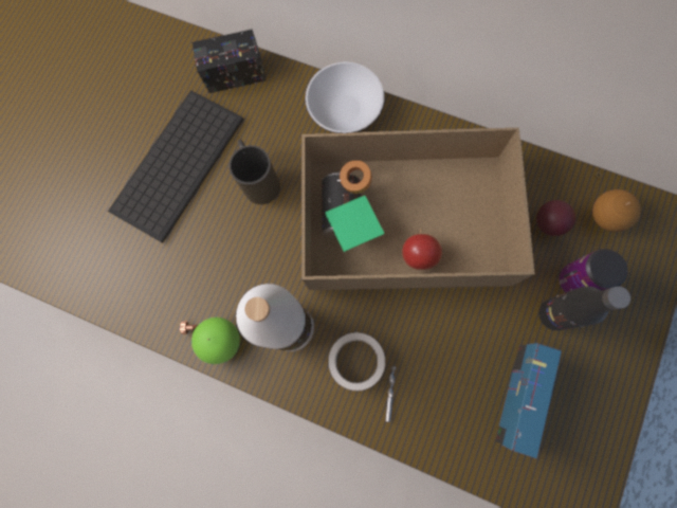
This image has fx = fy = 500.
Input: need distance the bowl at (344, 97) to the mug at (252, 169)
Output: about 24.2 cm
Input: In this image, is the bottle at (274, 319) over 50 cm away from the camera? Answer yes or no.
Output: yes
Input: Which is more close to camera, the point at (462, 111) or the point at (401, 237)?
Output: the point at (401, 237)
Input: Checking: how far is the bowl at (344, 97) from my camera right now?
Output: about 102.1 cm
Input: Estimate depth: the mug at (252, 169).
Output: about 97.9 cm
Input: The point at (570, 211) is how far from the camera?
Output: about 88.7 cm
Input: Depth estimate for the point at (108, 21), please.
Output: about 109.0 cm
